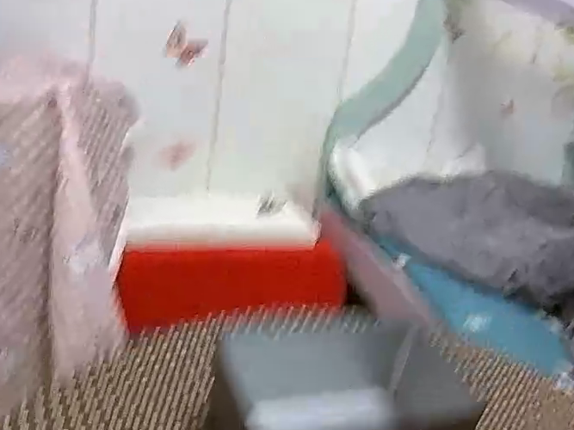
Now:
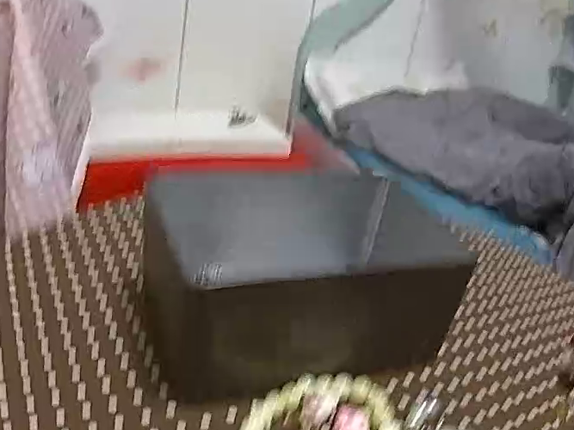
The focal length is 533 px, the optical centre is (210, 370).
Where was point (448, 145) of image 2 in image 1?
[468, 234]
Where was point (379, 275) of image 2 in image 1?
[406, 425]
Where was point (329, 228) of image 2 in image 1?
[367, 383]
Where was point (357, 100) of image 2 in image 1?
[381, 188]
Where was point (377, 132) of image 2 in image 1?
[400, 222]
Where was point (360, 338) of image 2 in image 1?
out of view
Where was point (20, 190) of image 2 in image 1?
[66, 281]
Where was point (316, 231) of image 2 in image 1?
[357, 387]
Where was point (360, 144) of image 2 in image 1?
[384, 234]
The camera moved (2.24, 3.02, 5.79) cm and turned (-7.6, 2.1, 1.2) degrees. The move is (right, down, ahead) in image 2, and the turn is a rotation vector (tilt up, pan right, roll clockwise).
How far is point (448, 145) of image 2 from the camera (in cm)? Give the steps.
In image 1: (468, 234)
Lens distortion: too large to triangulate
Depth by eye: about 115.5 cm
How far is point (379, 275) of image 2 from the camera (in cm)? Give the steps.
In image 1: (406, 425)
Lens distortion: too large to triangulate
Depth by eye: about 20.8 cm
